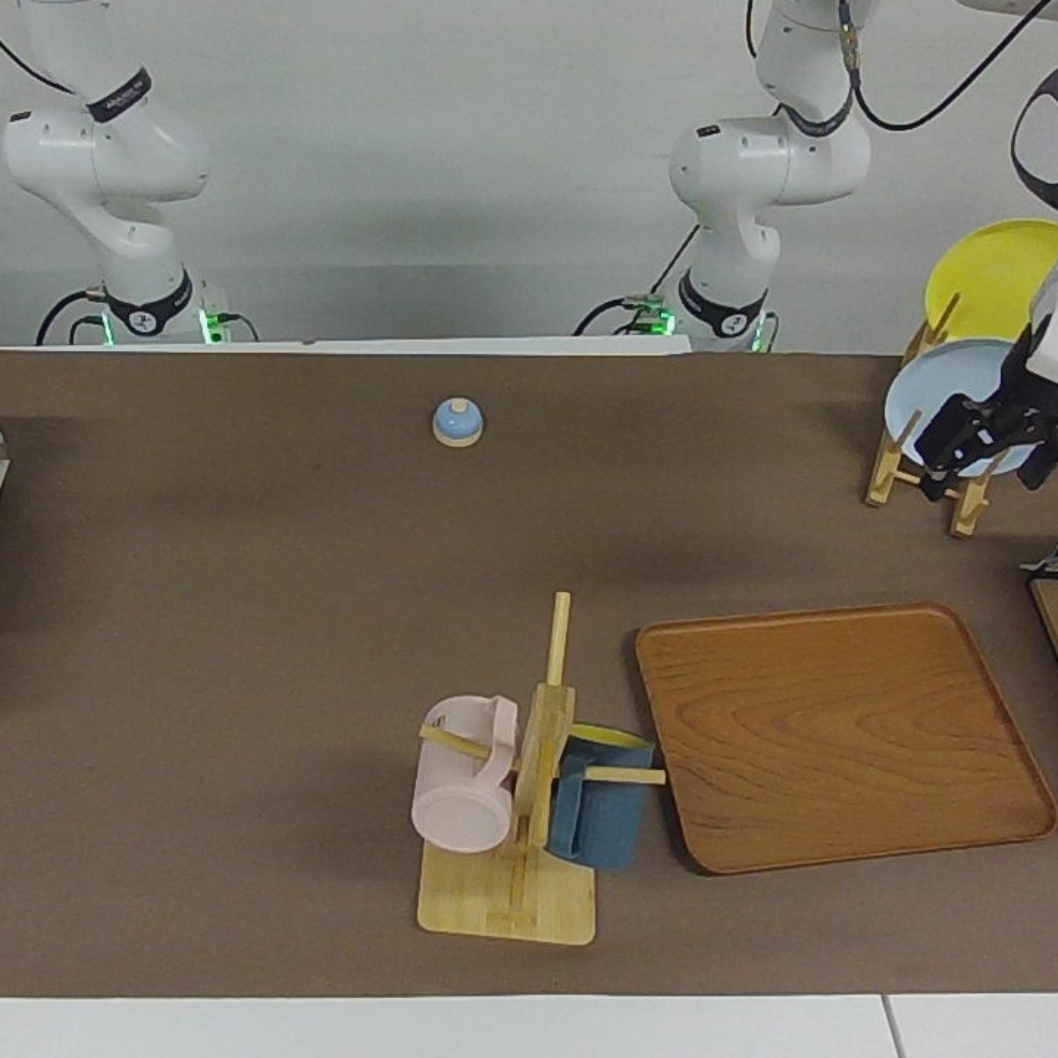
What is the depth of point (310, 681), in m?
0.958
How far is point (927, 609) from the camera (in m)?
1.014
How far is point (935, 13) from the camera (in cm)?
150.2
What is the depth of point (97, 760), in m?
0.903
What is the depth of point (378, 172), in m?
1.700
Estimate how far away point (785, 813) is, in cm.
87.6
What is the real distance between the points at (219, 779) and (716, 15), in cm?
142.2
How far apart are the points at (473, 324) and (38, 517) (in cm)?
119.6
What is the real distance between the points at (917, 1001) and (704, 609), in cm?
40.9
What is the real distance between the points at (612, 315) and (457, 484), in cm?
47.8
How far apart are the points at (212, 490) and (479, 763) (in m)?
0.567
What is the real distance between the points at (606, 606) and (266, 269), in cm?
118.6
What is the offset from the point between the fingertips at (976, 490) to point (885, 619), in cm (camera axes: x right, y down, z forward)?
4.8, 13.3, 24.9
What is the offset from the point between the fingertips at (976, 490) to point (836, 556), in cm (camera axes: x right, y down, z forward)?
1.6, 6.4, 29.7
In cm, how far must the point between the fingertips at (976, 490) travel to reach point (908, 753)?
30.6
